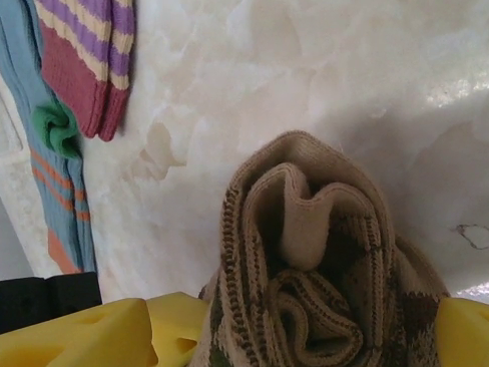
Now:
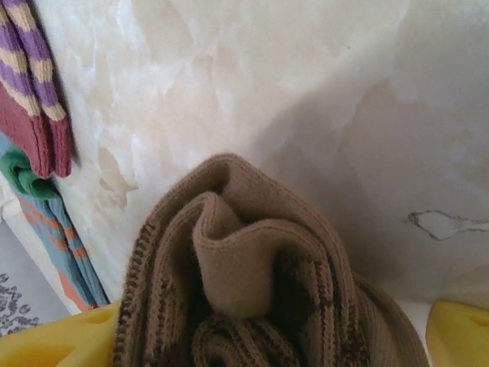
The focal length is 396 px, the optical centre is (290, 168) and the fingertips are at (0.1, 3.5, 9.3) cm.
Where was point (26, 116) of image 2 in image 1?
[92, 80]
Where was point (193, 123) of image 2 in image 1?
[274, 120]
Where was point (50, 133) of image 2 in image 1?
[108, 99]
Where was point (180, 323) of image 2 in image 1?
[266, 273]
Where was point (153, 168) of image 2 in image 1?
[212, 150]
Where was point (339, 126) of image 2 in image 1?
[417, 148]
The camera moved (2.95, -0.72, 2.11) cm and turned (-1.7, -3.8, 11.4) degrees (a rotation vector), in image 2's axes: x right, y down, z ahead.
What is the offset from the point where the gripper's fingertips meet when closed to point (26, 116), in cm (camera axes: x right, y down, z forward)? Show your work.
Same point in image 1: (92, 80)
Lens distortion: small
Without the rotation = (92, 80) rotated by (1.7, 3.8, -11.4) degrees = (109, 108)
Disparity in x = 109 - 26 = 83 px
Pixels from centre = 109 - 290 = -181 px
Depth = (focal length · move right - pixels from centre · move ahead) / disparity = (396 · 2.95 - (-181) · 2.11) / 83 = (1168.2 - (-381.91)) / 83 = 1550.11 / 83 = 18.7 cm
Right of the camera ≈ -12.7 cm
Down from the camera ≈ -2.5 cm
Offset = (right, down, depth) - fingertips = (-12.7, -2.5, 18.7) - (0.1, 3.5, 9.3) = (-12.8, -6.0, 9.4) cm
Between the fingers? no
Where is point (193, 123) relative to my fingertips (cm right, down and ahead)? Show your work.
Same point in image 1: (274, 120)
Lens distortion: small
Without the rotation = (274, 120) rotated by (1.7, 3.8, -11.4) degrees = (290, 110)
Disparity in x = 290 - 193 = 97 px
Pixels from centre = 290 - 290 = 0 px
Depth = (focal length · move right - pixels from centre · move ahead) / disparity = (396 · 2.95 - 0 · 2.11) / 97 = (1168.2 - 0) / 97 = 1168.2 / 97 = 12.0 cm
Right of the camera = (x - centre x) · depth / focal length = (193 - 290) · 12.0 / 396 = -2.9 cm
Down from the camera = (y - centre y) · depth / focal length = (123 - 168) · 12.0 / 396 = -1.4 cm
Offset = (right, down, depth) - fingertips = (-2.9, -1.4, 12.0) - (0.1, 3.5, 9.3) = (-3.0, -4.9, 2.7) cm
Between the fingers? no
